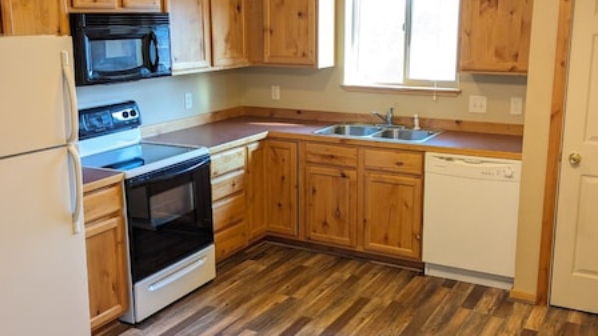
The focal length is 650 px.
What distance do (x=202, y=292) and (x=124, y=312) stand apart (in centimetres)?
57

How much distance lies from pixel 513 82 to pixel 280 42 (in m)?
1.67

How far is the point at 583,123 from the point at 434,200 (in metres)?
1.00

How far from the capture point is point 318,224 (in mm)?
4605

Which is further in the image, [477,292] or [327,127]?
[327,127]

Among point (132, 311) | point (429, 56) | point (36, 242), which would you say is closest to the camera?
point (36, 242)

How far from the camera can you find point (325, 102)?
5094 mm

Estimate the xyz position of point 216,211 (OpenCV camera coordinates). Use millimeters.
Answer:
(-539, 284, 4268)

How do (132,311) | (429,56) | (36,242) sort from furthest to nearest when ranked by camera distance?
(429,56)
(132,311)
(36,242)

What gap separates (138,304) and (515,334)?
204 centimetres

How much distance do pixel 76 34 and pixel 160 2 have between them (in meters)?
0.75

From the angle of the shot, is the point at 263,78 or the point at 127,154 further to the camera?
the point at 263,78

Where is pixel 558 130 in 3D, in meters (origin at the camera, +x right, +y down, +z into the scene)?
(1.43, -0.21, 3.59)

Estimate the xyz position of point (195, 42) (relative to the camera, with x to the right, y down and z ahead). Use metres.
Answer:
(-0.70, -0.85, 4.36)

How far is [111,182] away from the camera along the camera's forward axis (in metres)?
3.28

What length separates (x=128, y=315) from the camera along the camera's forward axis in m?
3.56

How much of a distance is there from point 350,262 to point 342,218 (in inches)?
12.4

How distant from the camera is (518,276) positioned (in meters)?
3.88

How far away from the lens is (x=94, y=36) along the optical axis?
11.4 feet

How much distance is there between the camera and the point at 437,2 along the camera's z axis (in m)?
4.57

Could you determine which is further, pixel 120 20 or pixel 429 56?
pixel 429 56

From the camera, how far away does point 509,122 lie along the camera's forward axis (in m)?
4.39

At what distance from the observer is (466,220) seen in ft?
13.2
